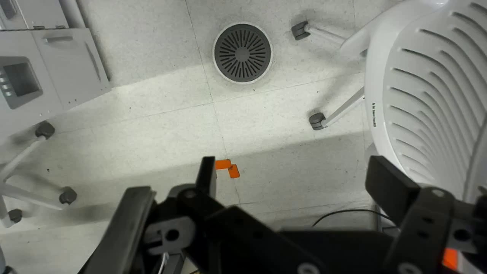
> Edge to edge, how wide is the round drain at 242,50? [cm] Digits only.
23.6
